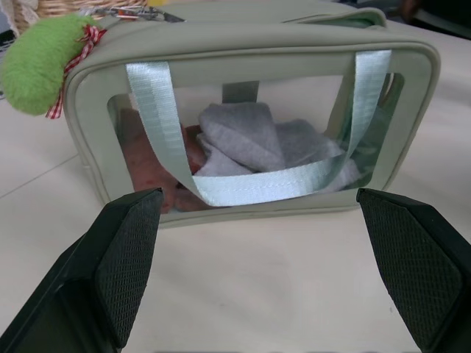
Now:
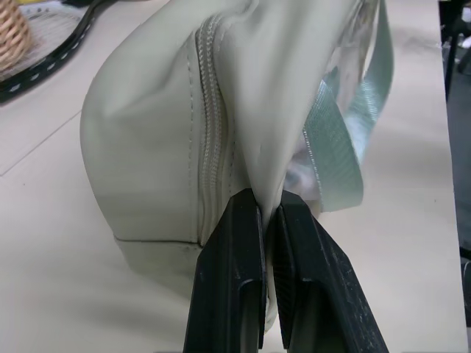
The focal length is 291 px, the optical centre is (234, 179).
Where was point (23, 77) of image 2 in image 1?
hidden
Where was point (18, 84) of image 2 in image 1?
hidden
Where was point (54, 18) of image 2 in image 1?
hidden
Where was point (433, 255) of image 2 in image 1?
hidden
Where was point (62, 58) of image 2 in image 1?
hidden
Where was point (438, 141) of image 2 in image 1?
out of view
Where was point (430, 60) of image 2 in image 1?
out of view
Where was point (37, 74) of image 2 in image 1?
hidden
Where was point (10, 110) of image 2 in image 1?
hidden
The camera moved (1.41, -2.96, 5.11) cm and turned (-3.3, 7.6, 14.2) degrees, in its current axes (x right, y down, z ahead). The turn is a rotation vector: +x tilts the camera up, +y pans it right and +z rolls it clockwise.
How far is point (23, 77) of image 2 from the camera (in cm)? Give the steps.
Same point in image 1: hidden, so can't triangulate
Estimated depth ≈ 34.6 cm
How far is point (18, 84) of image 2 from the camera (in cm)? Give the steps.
Same point in image 1: hidden, so can't triangulate
Estimated depth ≈ 34.3 cm
